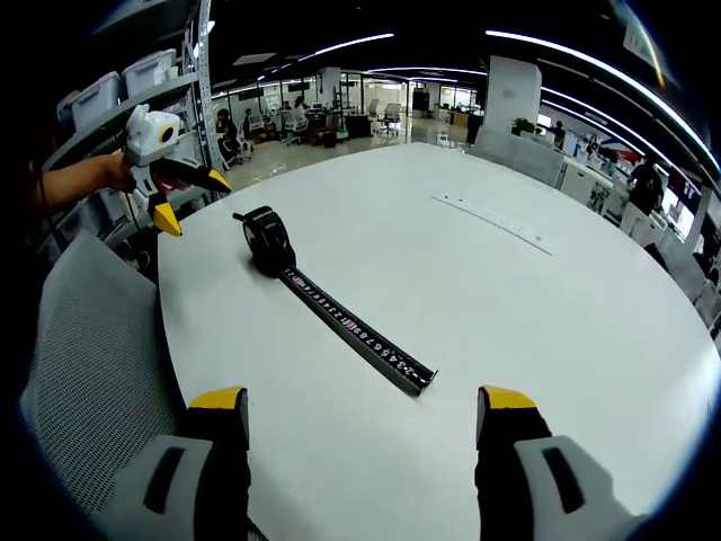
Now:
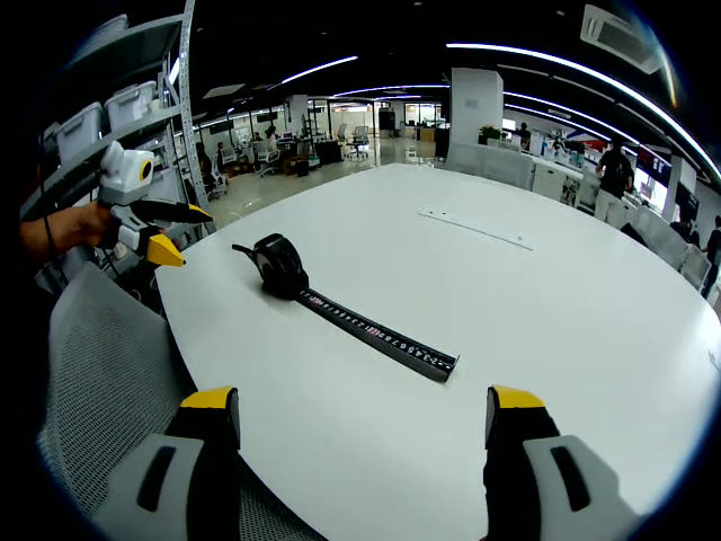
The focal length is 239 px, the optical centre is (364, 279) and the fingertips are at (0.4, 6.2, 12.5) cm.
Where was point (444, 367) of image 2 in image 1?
[418, 380]
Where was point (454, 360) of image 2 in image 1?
[431, 373]
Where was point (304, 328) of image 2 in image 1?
[282, 310]
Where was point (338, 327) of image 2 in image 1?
[315, 314]
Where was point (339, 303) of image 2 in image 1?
[321, 287]
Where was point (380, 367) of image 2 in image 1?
[349, 367]
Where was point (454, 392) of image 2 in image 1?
[427, 409]
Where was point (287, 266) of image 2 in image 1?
[272, 242]
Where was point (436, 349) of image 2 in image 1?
[413, 358]
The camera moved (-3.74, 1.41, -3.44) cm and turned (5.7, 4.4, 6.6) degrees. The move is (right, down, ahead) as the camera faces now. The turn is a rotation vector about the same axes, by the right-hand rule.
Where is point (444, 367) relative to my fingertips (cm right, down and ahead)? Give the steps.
In image 1: (418, 380)
Lens distortion: small
With the camera's turn undone = (418, 380) rotated by (-5.7, -4.4, -6.6) degrees = (414, 401)
Shift in y = 401 − 367 = 34 px
Pixels from centre = 401 − 279 = 122 px
Depth = (focal length × move down − pixels from centre × move ahead) ÷ shift = (239 × 1.41 − 122 × (-3.44)) ÷ 34 = (336.99 − (-419.68)) ÷ 34 = 756.67 ÷ 34 = 22.3 cm
Right of the camera ≈ 8.2 cm
Down from the camera ≈ 9.1 cm
Offset = (right, down, depth) − fingertips = (8.2, 9.1, 22.3) − (0.4, 6.2, 12.5) = (7.8, 2.9, 9.8) cm
Would the fingertips close on that exact spot? no
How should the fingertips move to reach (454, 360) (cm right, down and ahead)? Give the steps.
In image 1: (431, 373)
Lens distortion: small
With the camera's turn undone = (431, 373) rotated by (-5.7, -4.4, -6.6) degrees = (426, 392)
Shift in y = 392 − 360 = 32 px
Pixels from centre = 392 − 279 = 113 px
Depth = (focal length × move down − pixels from centre × move ahead) ÷ shift = (239 × 1.41 − 113 × (-3.44)) ÷ 32 = (336.99 − (-388.72)) ÷ 32 = 725.71 ÷ 32 = 22.7 cm
Right of the camera ≈ 9.4 cm
Down from the camera ≈ 8.5 cm
Offset = (right, down, depth) − fingertips = (9.4, 8.5, 22.7) − (0.4, 6.2, 12.5) = (9.0, 2.3, 10.2) cm
Would the fingertips close on that exact spot? no
